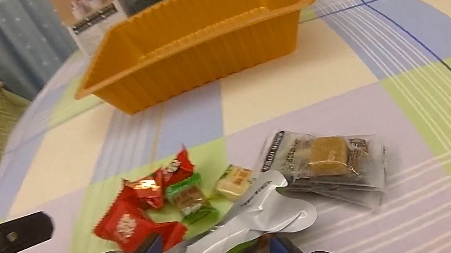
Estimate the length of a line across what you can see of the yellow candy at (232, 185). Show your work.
Real size ≈ 2.5 cm
Opposite edges: (228, 200), (239, 166)
Size in pixels = √((239 - 228)² + (200 - 166)²) = 36 px
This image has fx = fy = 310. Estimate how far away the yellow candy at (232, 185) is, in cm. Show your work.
Distance = focal length · real size / size in pixels = 310 · 2.5 / 36 = 21.5 cm
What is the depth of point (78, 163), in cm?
34.2
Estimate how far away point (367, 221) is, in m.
0.166
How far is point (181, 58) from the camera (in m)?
0.300
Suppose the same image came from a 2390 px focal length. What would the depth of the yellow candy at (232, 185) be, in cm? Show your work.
Distance = focal length · real size / size in pixels = 2390 · 2.5 / 36 = 166.0 cm
